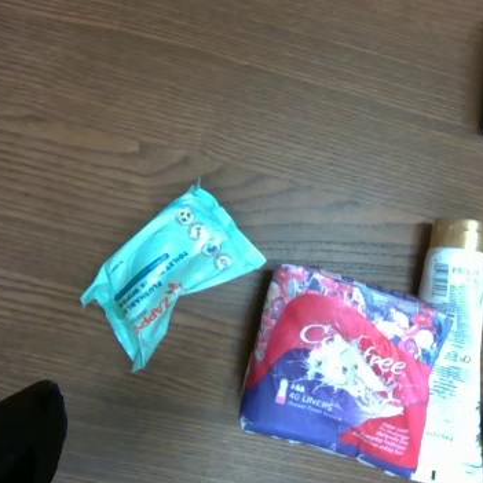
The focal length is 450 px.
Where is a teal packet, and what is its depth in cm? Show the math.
Location: (189, 252)
Edge pixels: (111, 324), (232, 220)
Size in the image = sqrt((232 - 111)**2 + (324 - 220)**2) = 160 px
True size ~ 12.1 cm
Depth = focal length * true size / size in the image = 450 * 12.1 / 160 = 34.0 cm
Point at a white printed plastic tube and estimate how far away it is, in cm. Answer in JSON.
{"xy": [458, 263], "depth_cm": 34.0}
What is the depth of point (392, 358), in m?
0.305
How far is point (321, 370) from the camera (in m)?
0.300
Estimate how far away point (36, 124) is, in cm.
35.0
